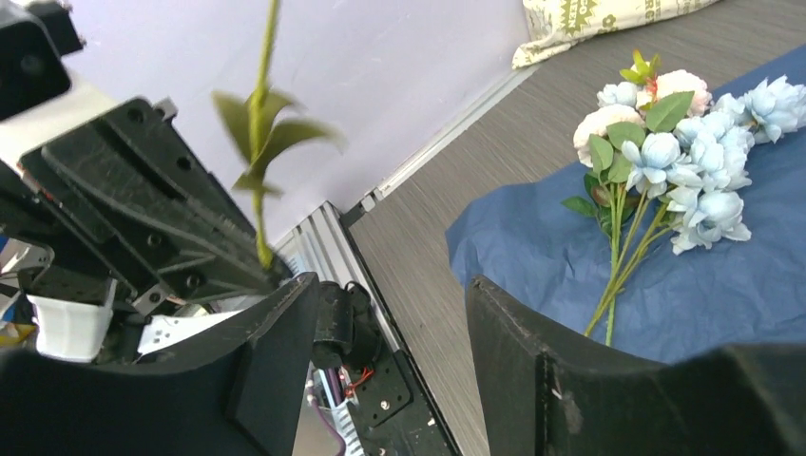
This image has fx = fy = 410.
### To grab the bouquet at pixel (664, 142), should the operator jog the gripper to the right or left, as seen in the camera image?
right

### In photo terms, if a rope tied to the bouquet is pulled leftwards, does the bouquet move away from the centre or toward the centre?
toward the centre

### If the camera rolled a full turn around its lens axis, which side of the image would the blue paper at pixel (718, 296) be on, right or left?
right

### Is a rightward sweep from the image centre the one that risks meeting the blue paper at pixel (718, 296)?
yes

